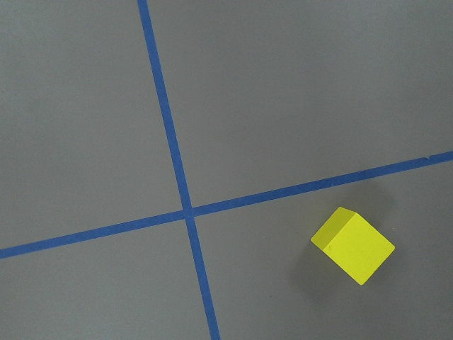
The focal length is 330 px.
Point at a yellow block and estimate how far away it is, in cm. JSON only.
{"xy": [347, 237], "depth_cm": 31.0}
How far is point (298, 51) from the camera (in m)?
0.353
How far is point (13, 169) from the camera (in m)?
0.354
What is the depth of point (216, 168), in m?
0.355
